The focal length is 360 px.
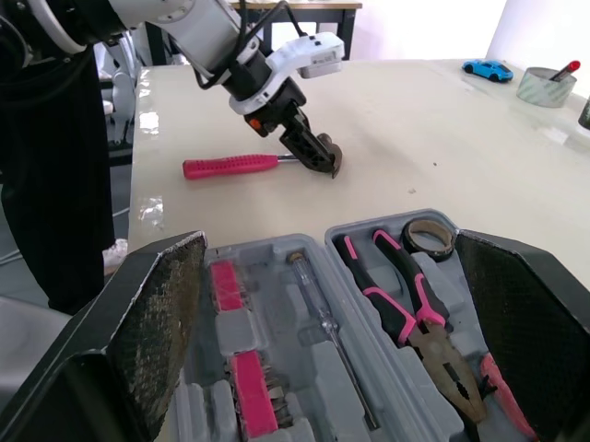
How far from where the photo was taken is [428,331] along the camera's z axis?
0.233 m

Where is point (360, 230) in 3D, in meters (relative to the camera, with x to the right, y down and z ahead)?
(0.055, 0.006, 0.301)

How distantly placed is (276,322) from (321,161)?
0.659 feet

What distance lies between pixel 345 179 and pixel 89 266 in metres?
0.806

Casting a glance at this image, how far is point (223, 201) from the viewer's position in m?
0.353

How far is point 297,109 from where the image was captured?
0.354 m

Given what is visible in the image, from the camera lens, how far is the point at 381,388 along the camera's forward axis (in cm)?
20.1

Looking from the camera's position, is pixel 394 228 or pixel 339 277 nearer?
pixel 339 277

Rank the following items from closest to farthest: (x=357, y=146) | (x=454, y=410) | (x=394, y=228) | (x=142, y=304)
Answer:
(x=142, y=304) → (x=454, y=410) → (x=394, y=228) → (x=357, y=146)

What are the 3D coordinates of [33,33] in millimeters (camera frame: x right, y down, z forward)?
(-198, -145, 266)

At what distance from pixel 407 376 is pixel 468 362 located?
0.158ft

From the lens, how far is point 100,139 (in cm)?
80.8

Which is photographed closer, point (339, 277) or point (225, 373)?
point (225, 373)

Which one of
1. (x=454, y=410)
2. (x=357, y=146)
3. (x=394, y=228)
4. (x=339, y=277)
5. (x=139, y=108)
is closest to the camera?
(x=454, y=410)

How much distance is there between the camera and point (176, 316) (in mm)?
77

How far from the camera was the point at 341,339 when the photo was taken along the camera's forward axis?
22.9cm

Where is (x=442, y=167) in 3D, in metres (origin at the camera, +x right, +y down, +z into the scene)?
(0.174, -0.068, 0.422)

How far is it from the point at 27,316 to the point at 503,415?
0.388 meters

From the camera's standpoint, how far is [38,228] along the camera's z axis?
2.580 feet

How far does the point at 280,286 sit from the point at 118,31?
0.239 metres

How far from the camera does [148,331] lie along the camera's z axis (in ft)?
0.210

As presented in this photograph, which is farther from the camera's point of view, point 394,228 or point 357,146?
point 357,146

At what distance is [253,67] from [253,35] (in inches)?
1.03
